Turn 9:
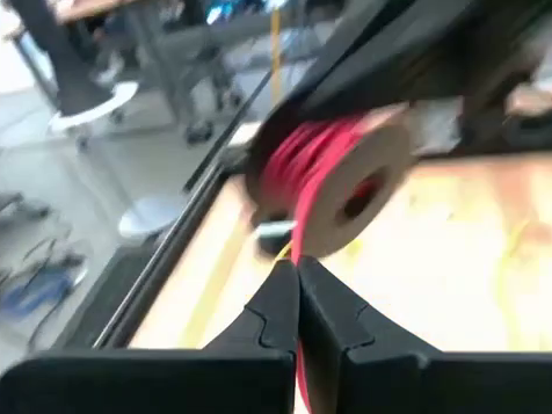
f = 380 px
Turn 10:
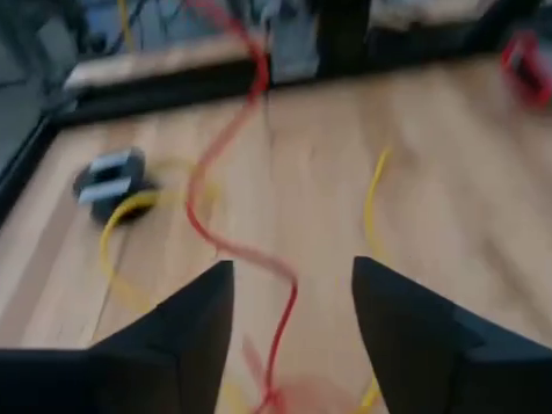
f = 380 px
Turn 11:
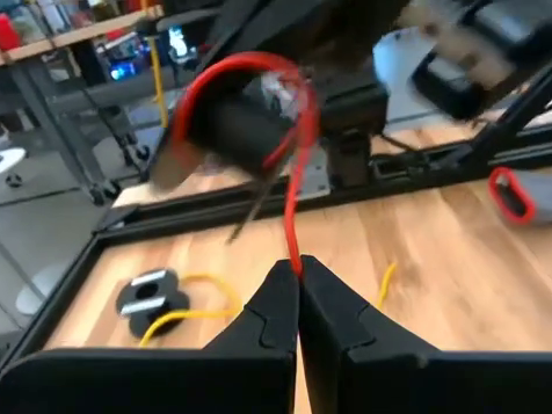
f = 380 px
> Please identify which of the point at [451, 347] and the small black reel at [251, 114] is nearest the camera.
The small black reel at [251, 114].
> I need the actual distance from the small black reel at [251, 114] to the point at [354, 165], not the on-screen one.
35.9 centimeters.
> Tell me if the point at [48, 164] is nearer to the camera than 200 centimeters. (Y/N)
N.
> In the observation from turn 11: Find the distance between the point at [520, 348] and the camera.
27.8 centimeters.
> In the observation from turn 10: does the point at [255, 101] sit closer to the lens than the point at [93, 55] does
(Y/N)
Y.
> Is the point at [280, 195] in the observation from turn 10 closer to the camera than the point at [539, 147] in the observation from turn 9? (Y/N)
Y.
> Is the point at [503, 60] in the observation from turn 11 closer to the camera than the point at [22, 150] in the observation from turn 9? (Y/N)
Y.
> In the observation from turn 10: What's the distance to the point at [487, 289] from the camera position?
23.7 centimeters.
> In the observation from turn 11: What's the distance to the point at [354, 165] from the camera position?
45.9 centimeters.
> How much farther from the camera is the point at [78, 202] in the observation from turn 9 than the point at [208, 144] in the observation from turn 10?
192.7 centimeters.
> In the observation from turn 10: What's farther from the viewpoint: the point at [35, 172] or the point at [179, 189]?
The point at [35, 172].
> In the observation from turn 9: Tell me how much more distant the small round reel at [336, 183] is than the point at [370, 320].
6.5 centimeters.
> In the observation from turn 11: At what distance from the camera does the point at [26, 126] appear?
286.8 centimeters.
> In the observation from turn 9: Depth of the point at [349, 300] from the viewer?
7.5 centimeters.
